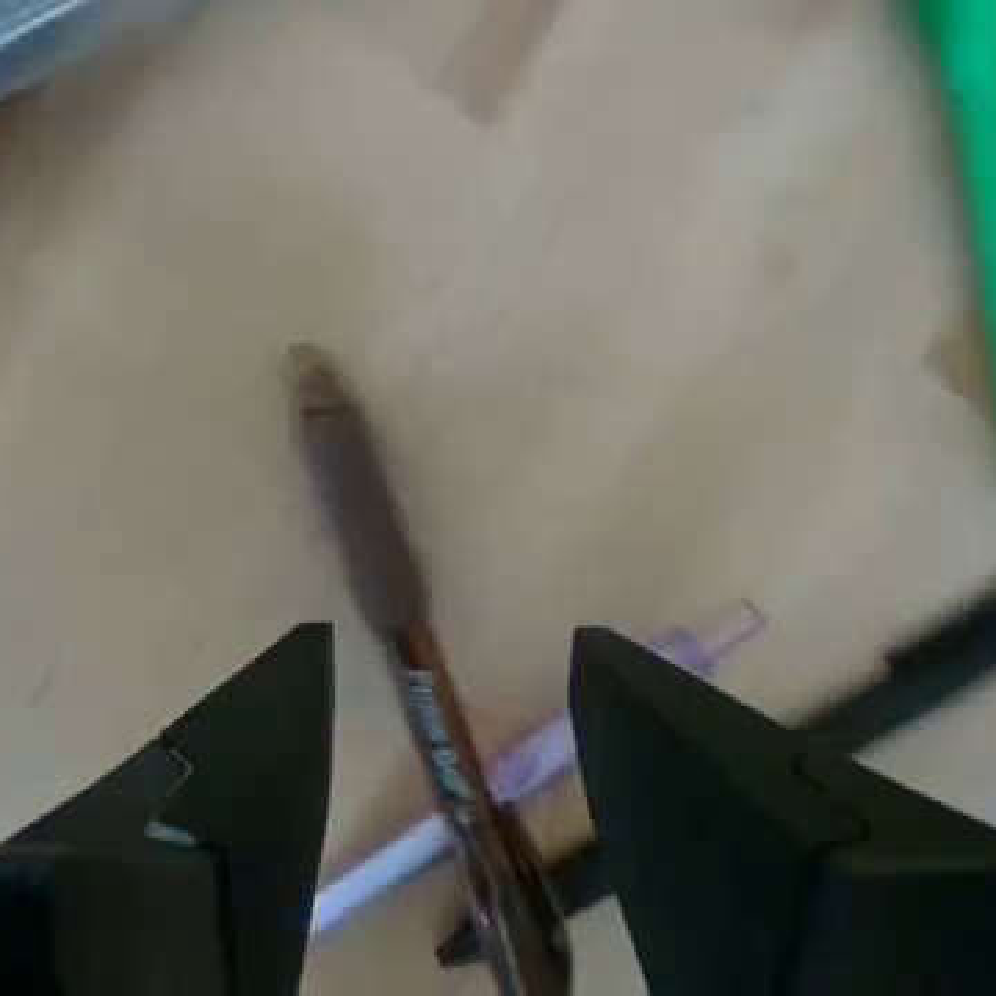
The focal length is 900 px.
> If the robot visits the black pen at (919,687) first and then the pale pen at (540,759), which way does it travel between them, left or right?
left
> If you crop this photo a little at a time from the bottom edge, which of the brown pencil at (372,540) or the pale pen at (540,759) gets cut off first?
the pale pen
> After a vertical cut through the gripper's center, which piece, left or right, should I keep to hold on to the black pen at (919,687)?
right
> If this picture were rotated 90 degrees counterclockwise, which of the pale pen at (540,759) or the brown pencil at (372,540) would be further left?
the brown pencil
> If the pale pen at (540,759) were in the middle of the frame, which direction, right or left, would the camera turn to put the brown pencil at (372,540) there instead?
left
